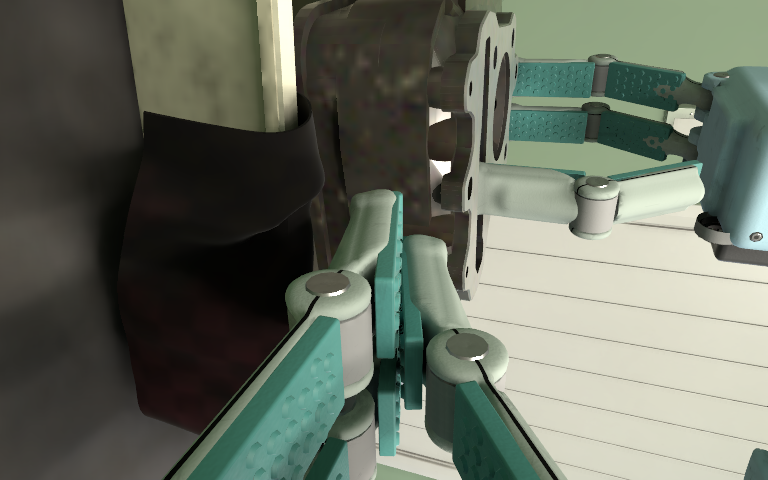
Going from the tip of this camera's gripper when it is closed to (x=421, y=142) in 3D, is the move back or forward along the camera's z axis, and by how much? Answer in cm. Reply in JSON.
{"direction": "forward", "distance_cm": 3.3}

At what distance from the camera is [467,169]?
6.90 inches

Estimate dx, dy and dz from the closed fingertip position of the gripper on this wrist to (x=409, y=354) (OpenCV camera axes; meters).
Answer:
(0.001, 0.009, -0.032)

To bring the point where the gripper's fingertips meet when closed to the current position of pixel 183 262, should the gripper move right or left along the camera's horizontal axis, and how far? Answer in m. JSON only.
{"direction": "left", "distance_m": 0.056}

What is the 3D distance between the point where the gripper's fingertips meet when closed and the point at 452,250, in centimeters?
6.7

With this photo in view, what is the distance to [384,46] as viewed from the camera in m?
0.160

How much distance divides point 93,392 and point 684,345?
51.21 inches

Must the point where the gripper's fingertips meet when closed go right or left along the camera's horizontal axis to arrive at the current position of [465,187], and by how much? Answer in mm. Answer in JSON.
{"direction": "right", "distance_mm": 23}

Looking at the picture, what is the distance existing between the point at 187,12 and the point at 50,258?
7.3 cm

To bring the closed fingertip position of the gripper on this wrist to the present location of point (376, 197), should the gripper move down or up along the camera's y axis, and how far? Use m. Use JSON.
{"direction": "up", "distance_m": 0.024}

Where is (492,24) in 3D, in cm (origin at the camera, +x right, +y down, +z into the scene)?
(3.8, -7.6, 18.3)

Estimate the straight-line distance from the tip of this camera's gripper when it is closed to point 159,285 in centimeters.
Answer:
6.3

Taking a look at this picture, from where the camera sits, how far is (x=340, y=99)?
0.551 ft

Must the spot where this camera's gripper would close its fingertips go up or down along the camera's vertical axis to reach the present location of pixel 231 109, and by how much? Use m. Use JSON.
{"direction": "up", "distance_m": 0.048}

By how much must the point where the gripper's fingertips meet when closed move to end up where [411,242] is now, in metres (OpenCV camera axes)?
(0.003, -0.013, 0.003)

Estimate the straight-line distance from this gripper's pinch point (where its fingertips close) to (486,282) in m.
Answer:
1.200

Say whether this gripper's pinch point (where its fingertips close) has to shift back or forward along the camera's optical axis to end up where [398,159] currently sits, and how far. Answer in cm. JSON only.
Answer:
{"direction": "forward", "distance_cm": 3.8}

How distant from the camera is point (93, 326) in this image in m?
0.150

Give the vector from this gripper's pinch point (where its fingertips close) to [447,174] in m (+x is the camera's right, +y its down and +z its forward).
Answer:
(0.017, -0.035, 0.043)

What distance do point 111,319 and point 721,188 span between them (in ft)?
0.745
